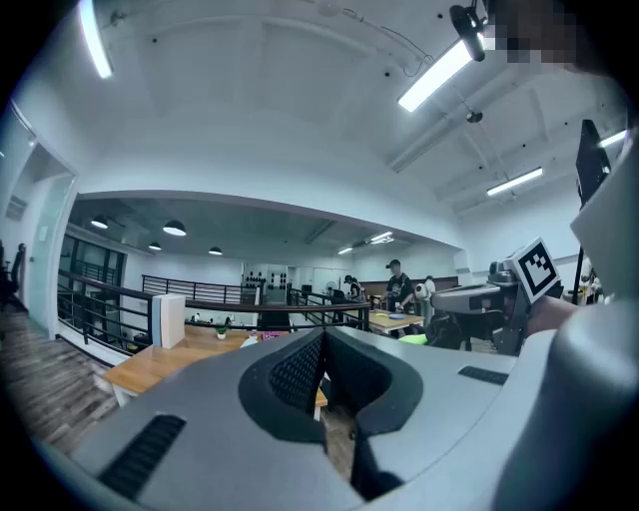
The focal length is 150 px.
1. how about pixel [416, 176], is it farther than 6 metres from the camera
nope
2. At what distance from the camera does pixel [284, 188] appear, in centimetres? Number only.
170.7
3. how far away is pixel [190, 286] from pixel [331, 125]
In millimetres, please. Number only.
7699
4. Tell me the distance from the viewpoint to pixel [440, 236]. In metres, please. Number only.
2.812
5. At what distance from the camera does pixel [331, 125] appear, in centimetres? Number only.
199.9
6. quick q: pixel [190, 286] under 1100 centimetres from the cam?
yep
